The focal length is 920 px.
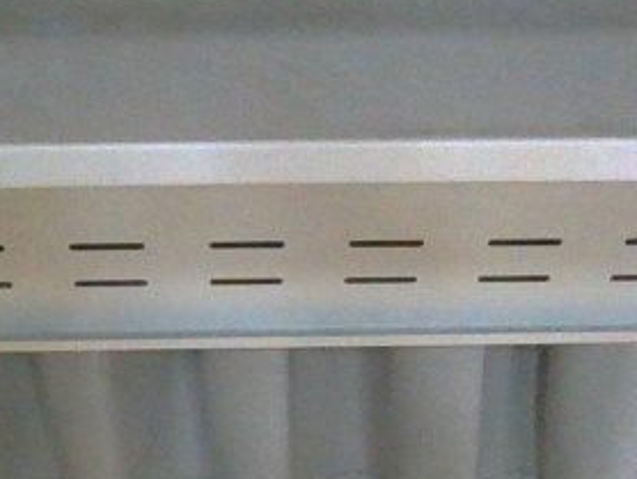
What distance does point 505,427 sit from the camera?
778mm

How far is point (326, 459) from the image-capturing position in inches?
31.02

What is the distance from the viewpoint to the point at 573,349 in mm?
704

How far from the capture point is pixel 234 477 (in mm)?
734

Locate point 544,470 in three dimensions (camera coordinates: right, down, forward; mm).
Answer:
(187, 194, 773)

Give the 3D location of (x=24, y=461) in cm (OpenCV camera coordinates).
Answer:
(-25.4, 19.2, 75.2)

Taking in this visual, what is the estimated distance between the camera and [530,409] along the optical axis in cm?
77.5

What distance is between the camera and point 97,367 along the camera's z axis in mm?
656

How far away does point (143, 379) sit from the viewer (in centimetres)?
70.8

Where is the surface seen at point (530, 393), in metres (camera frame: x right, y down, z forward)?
(0.174, 0.128, 0.773)

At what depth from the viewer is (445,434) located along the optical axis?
732 mm

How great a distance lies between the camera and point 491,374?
2.485ft
